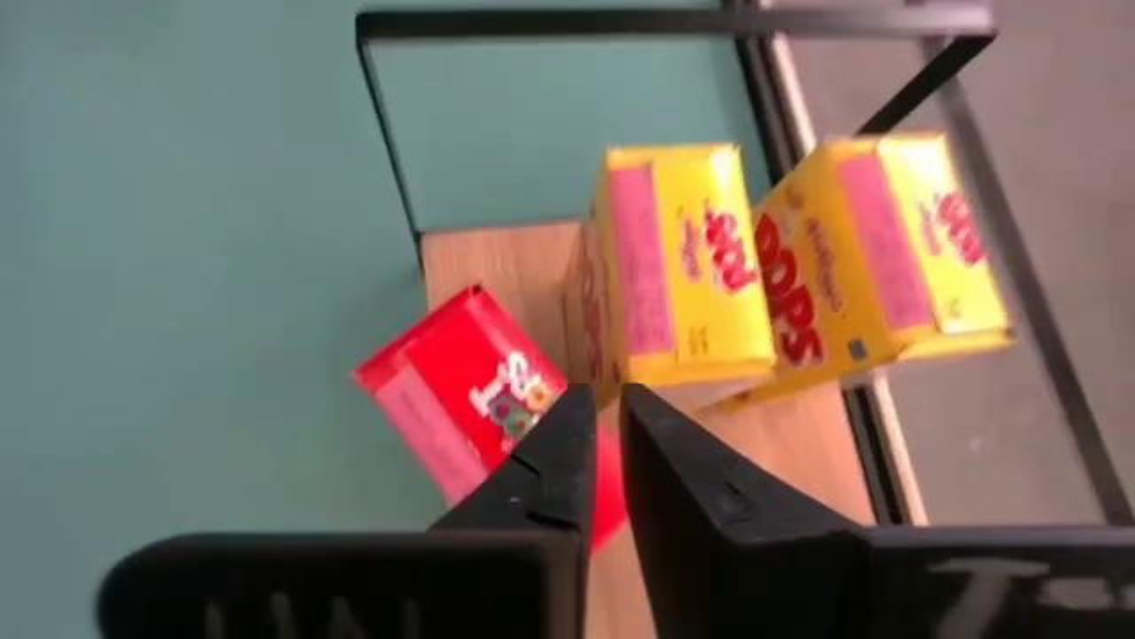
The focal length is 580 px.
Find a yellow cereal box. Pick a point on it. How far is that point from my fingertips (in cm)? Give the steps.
Where the fingertips would meet: at (619, 416), depth ≈ 10.9 cm
Yellow cereal box: at (880, 286), depth ≈ 16.7 cm
Ahead = object depth - fingertip depth = 16.7 - 10.9 = 5.8 cm
Right of the fingertips ≈ 8.1 cm
Down from the fingertips ≈ -2.7 cm
Straight-line distance = √(ahead² + right² + down²) = √(5.8² + 8.1² + (-2.7)²) = 10.3 cm
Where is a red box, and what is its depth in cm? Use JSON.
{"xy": [463, 382], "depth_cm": 13.9}
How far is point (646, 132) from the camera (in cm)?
36.6
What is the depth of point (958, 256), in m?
0.17
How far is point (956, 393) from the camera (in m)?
1.27
